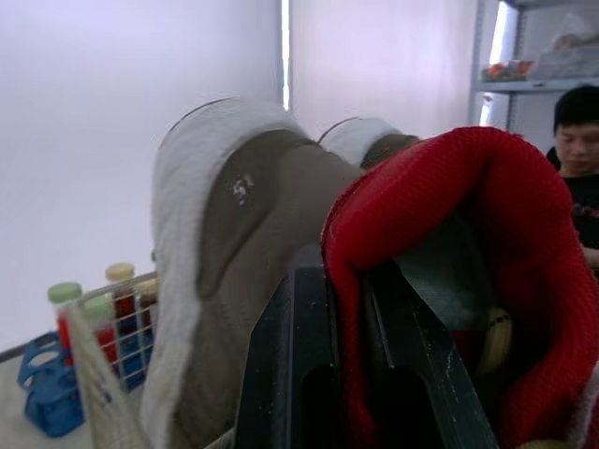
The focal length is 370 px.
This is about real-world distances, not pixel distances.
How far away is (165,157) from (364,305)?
5.81 inches

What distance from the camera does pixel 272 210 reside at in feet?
0.501

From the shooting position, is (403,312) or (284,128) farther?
(284,128)

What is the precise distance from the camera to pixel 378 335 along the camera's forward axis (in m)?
0.062

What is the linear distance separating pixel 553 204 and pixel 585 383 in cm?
3.2

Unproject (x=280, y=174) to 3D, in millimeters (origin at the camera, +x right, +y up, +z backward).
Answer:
(-8, 21, -157)

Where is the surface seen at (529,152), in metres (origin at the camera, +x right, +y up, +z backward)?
(0.042, 0.013, -0.066)

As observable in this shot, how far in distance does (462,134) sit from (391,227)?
0.022 metres

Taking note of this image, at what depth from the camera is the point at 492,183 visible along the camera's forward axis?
0.226ft

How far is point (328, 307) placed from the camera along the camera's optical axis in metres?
0.066

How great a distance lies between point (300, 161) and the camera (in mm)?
154

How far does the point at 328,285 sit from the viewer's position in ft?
0.231

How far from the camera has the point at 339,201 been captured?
0.276ft

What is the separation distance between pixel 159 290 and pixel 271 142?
0.317 feet

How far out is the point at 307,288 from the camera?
68 mm

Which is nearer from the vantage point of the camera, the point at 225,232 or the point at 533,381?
the point at 533,381

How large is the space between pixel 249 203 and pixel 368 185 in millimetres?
93

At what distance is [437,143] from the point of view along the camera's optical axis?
0.067 metres

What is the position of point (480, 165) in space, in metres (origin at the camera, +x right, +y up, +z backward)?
(0.033, 0.011, -0.067)

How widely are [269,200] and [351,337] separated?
96mm

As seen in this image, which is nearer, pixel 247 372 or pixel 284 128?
pixel 247 372
